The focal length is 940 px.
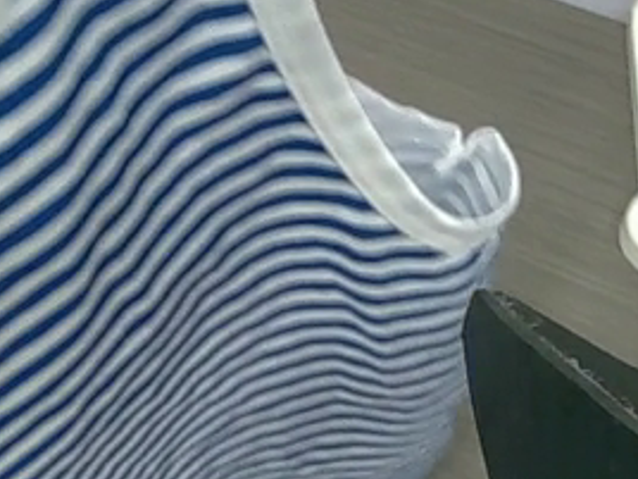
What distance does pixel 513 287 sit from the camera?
24.67 inches

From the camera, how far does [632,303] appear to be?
0.613m

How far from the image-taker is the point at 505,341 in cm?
13.2

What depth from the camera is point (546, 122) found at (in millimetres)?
682

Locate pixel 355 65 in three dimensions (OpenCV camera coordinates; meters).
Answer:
(0.027, -0.135, 0.724)

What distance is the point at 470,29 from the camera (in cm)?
72.8

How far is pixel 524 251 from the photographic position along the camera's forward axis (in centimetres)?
63.7

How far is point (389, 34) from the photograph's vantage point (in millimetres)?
734

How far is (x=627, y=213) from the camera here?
624 mm

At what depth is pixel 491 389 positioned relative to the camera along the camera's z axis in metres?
0.139
